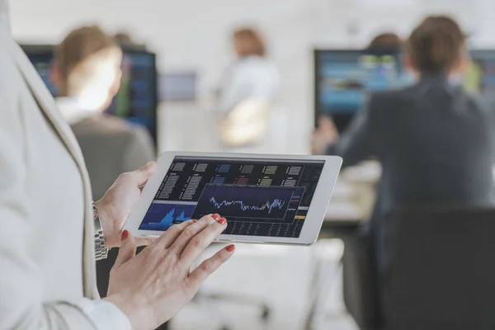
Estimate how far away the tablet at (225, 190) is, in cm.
92.2
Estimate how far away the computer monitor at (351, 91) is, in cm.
292.2
